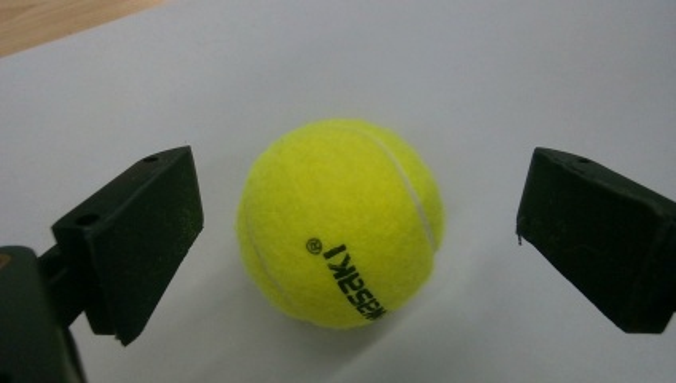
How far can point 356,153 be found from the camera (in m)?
0.09

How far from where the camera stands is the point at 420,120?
17.2 cm

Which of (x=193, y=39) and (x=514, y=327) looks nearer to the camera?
(x=514, y=327)

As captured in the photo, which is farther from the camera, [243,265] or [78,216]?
[243,265]

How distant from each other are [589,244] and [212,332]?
121mm

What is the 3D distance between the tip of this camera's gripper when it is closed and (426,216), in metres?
0.03

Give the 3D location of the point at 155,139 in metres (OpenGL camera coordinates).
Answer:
(-0.083, 0.024, -0.157)

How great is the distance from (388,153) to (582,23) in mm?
201

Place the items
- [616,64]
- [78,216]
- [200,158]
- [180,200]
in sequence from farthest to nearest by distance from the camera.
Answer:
[616,64] > [200,158] > [180,200] > [78,216]

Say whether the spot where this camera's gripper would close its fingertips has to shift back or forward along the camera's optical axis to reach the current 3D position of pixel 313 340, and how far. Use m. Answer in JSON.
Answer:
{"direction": "forward", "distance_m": 0.022}

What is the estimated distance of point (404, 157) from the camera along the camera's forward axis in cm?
9.8

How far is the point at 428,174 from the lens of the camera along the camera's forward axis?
10.5 cm

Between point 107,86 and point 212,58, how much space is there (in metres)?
0.05

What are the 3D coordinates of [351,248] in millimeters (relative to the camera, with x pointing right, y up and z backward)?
(3, -14, -85)

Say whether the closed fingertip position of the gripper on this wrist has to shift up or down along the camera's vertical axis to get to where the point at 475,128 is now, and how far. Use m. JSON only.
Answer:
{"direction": "up", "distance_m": 0.027}

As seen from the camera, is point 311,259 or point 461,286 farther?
point 461,286

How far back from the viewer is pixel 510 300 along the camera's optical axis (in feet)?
0.46

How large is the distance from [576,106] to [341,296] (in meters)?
0.17

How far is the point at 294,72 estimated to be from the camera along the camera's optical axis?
7.02 inches

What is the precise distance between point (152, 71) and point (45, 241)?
0.09 m

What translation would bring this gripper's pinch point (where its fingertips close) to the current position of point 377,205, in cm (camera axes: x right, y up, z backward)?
(0.5, -0.8, 2.1)

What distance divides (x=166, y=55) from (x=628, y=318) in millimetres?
205

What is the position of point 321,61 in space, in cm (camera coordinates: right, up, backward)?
(-0.9, 6.9, -18.2)

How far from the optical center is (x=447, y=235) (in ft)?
0.49

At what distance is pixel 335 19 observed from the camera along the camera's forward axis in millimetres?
195

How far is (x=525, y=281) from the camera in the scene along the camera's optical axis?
0.14m

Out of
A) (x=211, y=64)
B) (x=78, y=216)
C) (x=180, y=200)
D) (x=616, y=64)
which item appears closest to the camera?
(x=78, y=216)
